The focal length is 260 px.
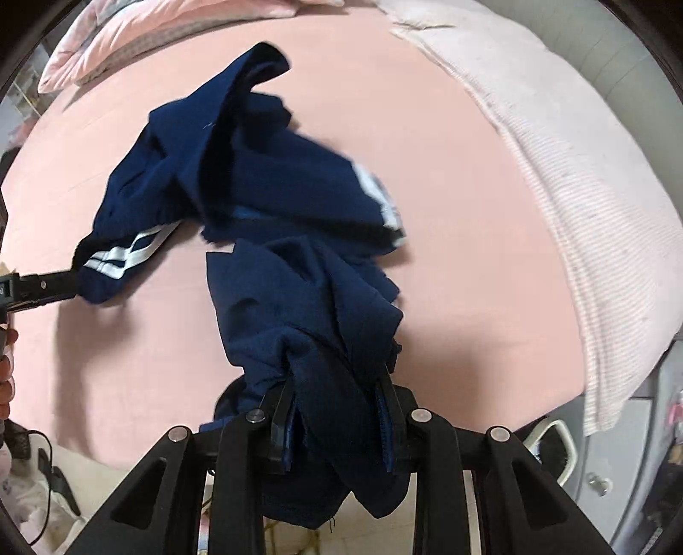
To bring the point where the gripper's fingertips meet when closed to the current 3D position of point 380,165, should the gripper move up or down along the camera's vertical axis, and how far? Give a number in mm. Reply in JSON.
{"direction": "up", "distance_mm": 188}

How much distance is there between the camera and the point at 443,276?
0.826 ft

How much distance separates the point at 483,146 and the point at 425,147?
10.6 centimetres

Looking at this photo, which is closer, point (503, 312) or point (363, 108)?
point (503, 312)

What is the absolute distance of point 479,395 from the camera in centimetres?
22.2

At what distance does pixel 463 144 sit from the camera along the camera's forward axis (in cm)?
30.2

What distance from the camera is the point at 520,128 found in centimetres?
28.5

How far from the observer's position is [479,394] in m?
0.223

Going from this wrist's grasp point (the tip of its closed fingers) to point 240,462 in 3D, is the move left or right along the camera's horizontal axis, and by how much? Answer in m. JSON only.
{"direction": "left", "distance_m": 0.027}

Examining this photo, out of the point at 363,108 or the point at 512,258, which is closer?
the point at 512,258

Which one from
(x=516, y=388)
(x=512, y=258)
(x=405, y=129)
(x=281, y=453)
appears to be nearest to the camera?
(x=281, y=453)

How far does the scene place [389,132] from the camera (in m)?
0.298

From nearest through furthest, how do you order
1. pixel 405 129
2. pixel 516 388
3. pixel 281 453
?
pixel 281 453, pixel 516 388, pixel 405 129

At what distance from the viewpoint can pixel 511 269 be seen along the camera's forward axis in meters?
0.257

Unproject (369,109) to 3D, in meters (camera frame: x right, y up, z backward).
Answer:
(0.042, 0.269, -0.309)

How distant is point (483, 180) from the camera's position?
0.941 ft

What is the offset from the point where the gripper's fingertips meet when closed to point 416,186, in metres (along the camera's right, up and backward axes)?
(0.088, 0.161, -0.147)

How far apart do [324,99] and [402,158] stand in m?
0.156

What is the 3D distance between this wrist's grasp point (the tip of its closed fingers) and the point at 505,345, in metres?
0.208

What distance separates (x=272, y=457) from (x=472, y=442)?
0.204 ft

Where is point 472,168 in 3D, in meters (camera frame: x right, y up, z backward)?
(0.179, 0.169, -0.291)

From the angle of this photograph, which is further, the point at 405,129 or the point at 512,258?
the point at 405,129

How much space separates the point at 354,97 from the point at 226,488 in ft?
1.445

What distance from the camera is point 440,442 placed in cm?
6.3

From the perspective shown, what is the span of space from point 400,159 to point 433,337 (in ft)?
0.704

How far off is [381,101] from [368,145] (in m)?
0.117

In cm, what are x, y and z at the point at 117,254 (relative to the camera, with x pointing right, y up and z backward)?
(-20.0, 3.5, -16.9)
